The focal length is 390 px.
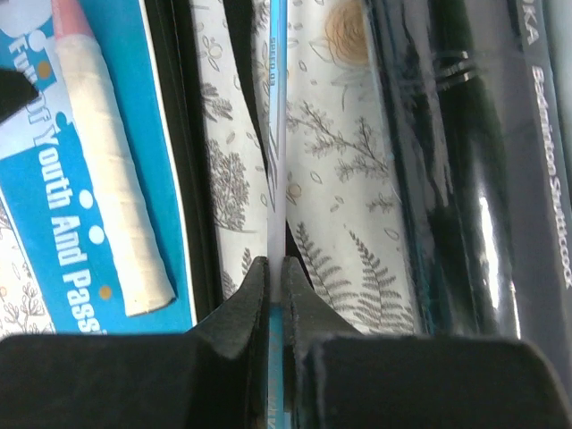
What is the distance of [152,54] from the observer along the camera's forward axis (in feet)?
0.69

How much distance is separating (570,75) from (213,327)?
0.15 meters

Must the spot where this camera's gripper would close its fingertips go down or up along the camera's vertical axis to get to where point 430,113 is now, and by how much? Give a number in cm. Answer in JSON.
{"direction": "up", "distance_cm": 5.7}

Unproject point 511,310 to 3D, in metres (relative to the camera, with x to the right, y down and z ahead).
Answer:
(0.083, 0.036, 0.143)

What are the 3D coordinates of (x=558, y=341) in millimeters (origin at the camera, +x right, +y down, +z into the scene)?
(100, 47, 142)

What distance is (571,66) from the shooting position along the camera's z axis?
142 mm

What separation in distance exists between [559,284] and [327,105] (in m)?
0.14

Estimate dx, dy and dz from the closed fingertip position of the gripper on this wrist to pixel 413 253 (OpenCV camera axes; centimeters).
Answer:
(5.7, -0.4, 1.4)

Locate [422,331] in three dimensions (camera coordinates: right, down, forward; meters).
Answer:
(0.060, 0.051, 0.169)

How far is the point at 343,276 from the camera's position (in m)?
0.22

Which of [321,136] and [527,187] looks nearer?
[527,187]

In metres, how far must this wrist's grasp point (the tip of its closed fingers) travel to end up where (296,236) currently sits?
0.08

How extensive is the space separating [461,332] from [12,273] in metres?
0.31

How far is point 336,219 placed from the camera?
21.7 cm

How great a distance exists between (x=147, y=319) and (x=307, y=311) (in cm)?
18.2

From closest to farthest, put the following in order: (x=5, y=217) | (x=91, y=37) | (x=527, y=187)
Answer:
(x=527, y=187)
(x=91, y=37)
(x=5, y=217)

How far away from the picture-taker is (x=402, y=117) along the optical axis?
152 mm

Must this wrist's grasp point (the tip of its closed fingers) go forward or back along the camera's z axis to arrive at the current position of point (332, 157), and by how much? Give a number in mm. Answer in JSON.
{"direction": "forward", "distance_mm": 65}

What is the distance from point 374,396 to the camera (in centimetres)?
3.0

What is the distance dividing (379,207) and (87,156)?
0.17m

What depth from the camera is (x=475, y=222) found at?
14.3 cm

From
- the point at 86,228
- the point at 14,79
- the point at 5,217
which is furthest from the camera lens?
the point at 5,217

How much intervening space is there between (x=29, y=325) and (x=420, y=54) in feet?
1.05

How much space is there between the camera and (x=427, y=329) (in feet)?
0.54

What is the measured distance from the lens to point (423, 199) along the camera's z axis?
0.15 metres

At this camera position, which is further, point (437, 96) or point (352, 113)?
point (352, 113)

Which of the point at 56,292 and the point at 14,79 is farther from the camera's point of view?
the point at 56,292
